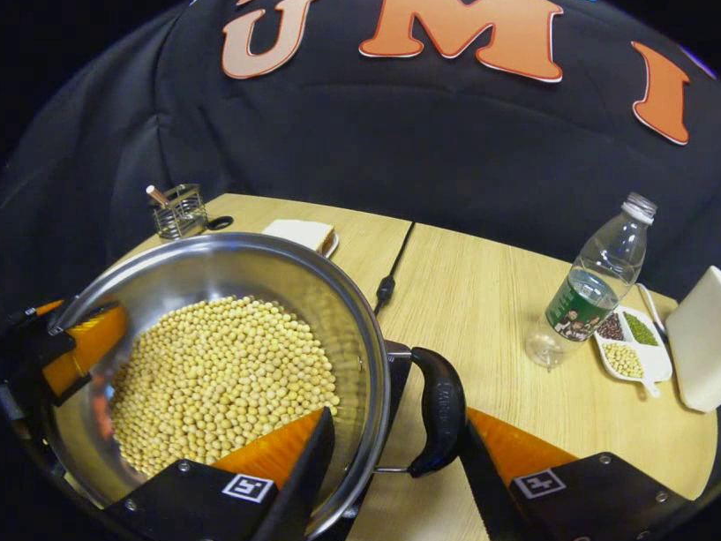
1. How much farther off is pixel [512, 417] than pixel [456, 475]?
4.0 cm.
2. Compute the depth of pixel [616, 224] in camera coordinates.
16.1 cm.
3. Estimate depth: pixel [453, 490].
15.6 cm.
